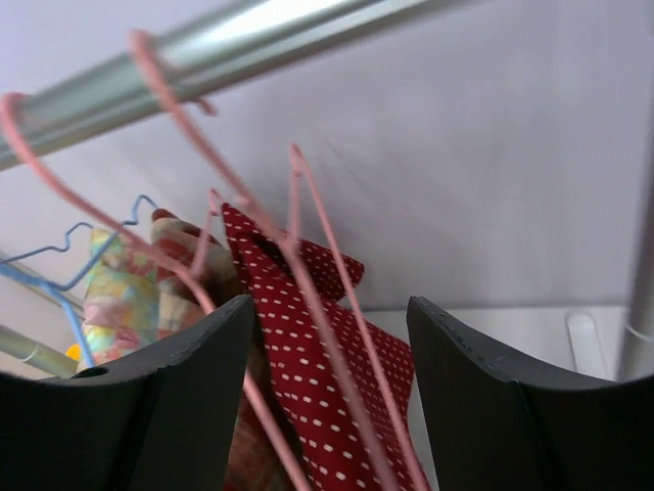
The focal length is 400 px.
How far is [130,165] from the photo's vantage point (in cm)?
50.0

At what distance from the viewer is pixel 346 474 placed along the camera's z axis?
25.1cm

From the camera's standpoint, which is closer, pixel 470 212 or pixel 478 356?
pixel 478 356

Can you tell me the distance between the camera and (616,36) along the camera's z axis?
0.274m

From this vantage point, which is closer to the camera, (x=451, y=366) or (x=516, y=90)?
(x=451, y=366)

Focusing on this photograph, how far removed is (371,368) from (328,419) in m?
0.062

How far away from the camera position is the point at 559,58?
0.293 m

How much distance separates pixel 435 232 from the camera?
0.479 meters

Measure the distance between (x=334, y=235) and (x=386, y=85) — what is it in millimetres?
223

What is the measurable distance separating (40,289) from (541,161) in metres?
1.019

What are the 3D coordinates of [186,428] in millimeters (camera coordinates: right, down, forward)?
(-31, 37, 82)

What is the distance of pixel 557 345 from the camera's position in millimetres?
529

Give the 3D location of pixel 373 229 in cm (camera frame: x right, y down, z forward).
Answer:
(5.1, -2.6, 49.6)

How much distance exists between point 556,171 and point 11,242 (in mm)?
944

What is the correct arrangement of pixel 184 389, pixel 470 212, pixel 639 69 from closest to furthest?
1. pixel 184 389
2. pixel 639 69
3. pixel 470 212

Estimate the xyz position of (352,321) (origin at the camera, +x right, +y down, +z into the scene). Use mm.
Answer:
(16, 59, 330)

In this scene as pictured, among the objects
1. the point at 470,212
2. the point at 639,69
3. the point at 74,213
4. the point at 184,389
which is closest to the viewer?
the point at 184,389

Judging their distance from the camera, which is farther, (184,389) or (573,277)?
(573,277)

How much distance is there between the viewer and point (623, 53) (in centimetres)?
28.1

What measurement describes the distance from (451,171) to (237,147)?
22.8 cm

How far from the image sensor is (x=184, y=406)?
3.18 inches

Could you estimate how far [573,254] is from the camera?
464mm

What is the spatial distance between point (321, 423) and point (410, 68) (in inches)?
11.07
